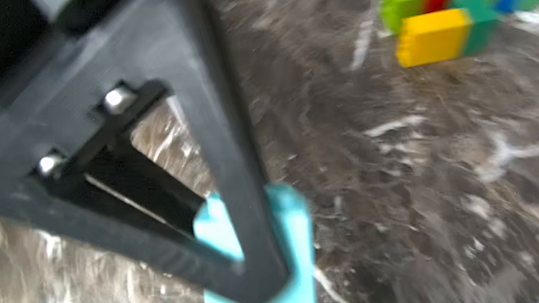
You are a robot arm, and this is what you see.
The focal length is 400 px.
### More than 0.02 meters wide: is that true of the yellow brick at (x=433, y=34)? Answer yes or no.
Yes

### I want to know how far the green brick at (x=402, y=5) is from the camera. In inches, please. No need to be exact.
Maybe 12 inches.

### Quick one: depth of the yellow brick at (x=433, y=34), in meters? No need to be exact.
0.28 meters, roughly.

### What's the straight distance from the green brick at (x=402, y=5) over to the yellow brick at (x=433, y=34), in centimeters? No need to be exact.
Roughly 3 centimeters in a straight line.

